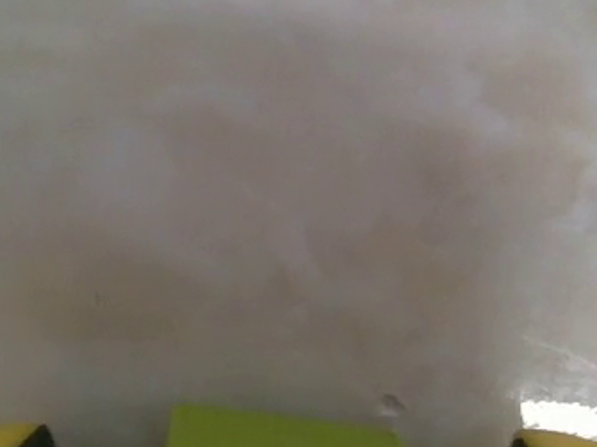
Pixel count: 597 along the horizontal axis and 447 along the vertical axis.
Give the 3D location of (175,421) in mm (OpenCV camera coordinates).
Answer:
(-16, 26, 91)

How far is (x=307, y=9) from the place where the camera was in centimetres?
9.0

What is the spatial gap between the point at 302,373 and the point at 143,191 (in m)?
0.03

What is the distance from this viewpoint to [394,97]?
0.306 ft

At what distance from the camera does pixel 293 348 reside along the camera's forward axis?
0.10m

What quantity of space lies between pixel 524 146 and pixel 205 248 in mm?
46

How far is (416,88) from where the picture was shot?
9.3 centimetres

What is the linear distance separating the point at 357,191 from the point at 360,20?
22mm

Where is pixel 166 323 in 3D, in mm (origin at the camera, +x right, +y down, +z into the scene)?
(-18, 13, 94)

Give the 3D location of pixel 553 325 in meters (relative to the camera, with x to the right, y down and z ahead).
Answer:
(0.037, 0.015, 0.102)

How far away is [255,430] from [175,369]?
1.4 centimetres

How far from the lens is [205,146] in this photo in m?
0.09

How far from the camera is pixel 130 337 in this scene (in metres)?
0.09

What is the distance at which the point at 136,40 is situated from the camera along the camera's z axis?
0.09m

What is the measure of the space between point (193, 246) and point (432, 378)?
1.53 inches

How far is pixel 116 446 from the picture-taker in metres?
0.10

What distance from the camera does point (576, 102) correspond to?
97mm

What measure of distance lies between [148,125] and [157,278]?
20mm
